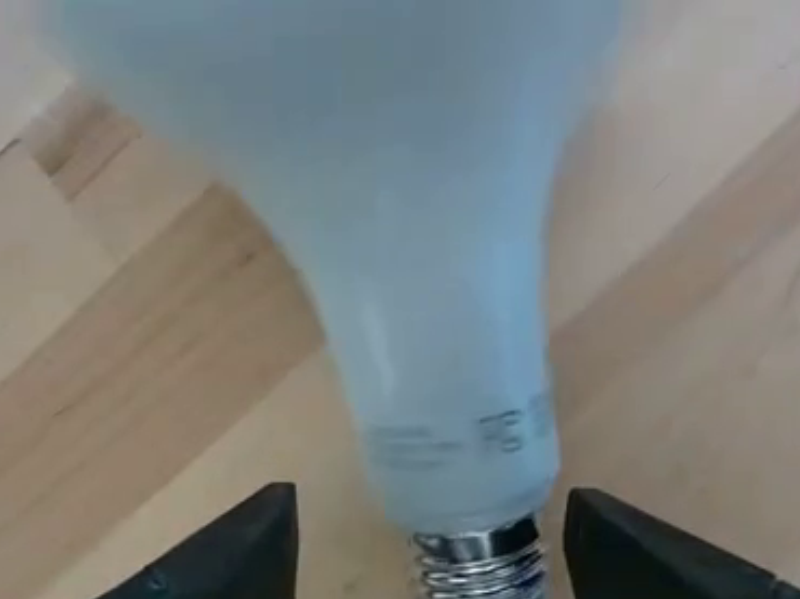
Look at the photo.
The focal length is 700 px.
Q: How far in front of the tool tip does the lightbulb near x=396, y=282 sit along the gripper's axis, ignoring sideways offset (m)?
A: 0.013 m
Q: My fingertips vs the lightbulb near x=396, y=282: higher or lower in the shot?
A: Lower
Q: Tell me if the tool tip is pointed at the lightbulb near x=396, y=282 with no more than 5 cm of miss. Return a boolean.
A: True
